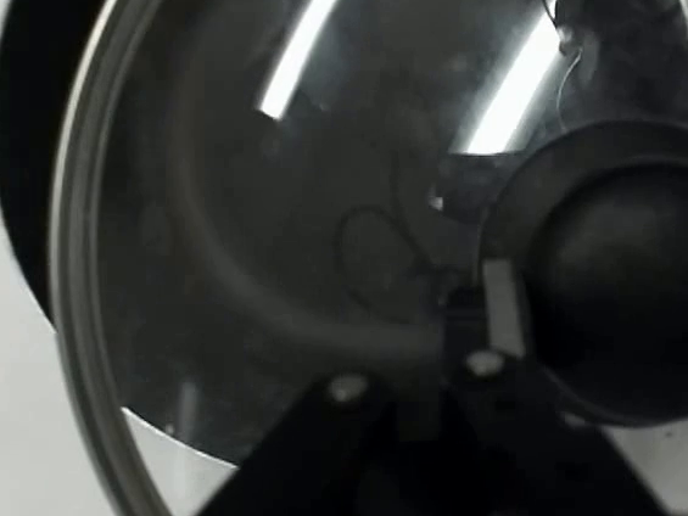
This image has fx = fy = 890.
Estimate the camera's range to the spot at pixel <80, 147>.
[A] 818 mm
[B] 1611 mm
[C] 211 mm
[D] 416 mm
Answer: [C] 211 mm
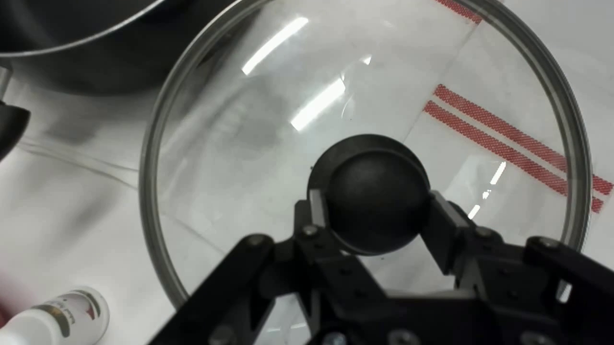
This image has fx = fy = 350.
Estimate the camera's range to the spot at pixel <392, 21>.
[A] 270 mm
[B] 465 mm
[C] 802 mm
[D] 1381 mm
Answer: [A] 270 mm
